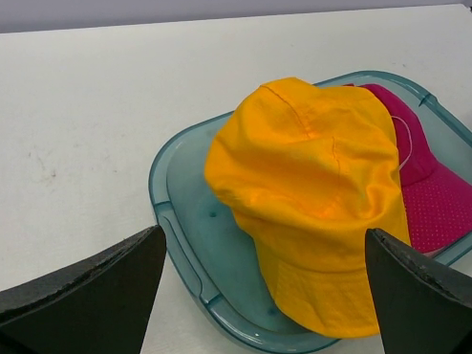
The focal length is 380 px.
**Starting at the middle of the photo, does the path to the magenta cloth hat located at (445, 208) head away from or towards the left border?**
Away from

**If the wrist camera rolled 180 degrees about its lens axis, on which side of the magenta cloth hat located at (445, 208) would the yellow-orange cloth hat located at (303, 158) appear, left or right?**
Right

